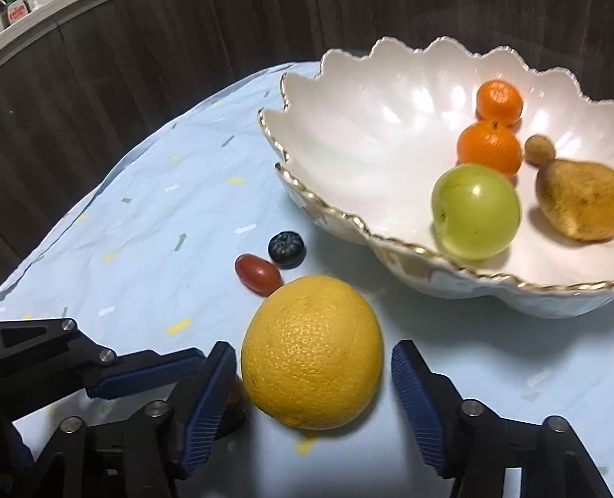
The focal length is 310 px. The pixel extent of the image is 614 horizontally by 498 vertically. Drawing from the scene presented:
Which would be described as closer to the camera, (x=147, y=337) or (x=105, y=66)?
(x=147, y=337)

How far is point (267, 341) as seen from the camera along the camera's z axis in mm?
98

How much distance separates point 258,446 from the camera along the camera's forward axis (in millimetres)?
115

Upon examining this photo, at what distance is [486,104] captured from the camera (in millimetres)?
218

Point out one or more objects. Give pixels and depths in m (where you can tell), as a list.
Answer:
- green apple (476, 211): 0.125 m
- small nut-like fruit (539, 150): 0.178 m
- large yellow citrus (312, 351): 0.093 m
- brown pear (583, 206)

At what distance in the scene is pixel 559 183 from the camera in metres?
0.129

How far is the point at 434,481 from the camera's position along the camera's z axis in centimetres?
9.2

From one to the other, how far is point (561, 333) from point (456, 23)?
0.554m

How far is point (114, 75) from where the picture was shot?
0.605 m

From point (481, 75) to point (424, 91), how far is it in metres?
0.062

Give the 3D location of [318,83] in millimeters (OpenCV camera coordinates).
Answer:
(9, -130, 222)

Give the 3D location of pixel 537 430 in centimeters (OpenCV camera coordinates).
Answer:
(6.5, 5.0, 6.0)

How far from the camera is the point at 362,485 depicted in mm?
98

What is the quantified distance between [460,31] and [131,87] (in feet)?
2.554

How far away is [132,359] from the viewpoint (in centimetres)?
11.8

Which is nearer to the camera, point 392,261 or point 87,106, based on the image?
point 392,261

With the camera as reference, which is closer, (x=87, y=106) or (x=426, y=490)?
(x=426, y=490)

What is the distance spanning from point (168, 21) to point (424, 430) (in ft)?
3.177
